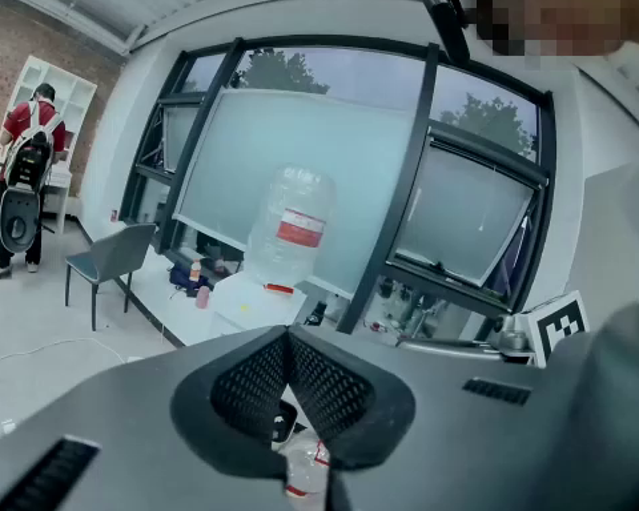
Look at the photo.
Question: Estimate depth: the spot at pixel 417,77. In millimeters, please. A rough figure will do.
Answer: I'd say 1019 millimetres.

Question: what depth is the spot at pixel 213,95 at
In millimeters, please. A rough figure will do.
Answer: That's 1300 millimetres.

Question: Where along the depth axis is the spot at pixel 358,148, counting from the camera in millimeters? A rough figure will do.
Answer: Roughly 1152 millimetres.

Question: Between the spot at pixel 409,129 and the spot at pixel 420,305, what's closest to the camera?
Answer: That's the spot at pixel 409,129.

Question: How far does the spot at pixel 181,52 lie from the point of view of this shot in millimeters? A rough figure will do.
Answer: Approximately 1318 millimetres.

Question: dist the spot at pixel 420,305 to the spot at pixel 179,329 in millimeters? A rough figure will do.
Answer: Straight line: 1598 millimetres.

